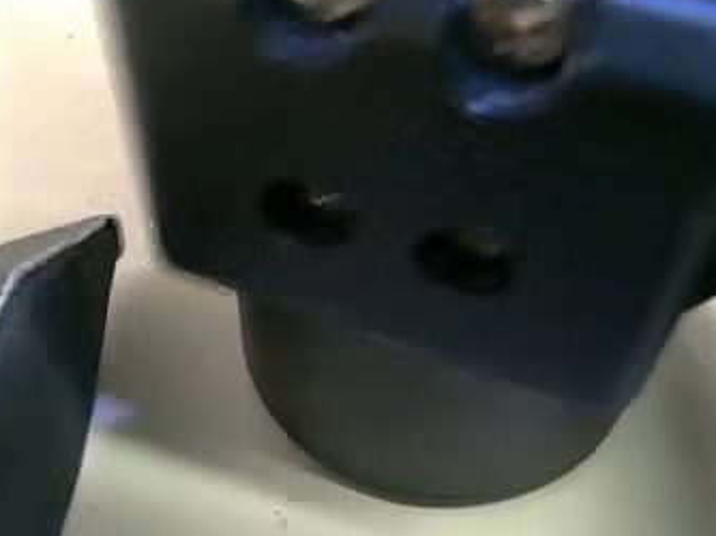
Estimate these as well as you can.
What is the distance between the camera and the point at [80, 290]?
Around 0.083m
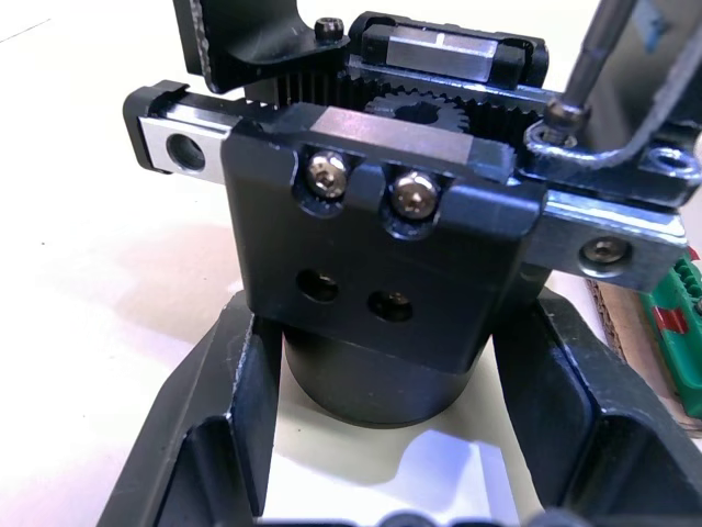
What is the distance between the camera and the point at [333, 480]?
Around 0.084m
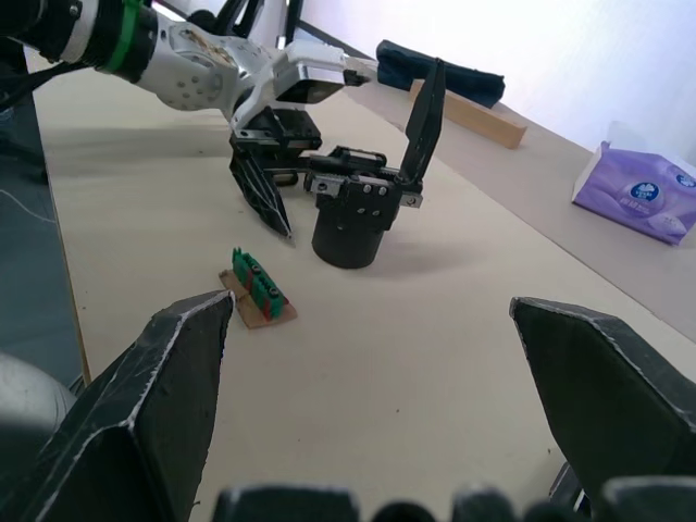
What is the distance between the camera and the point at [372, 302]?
Around 0.268m
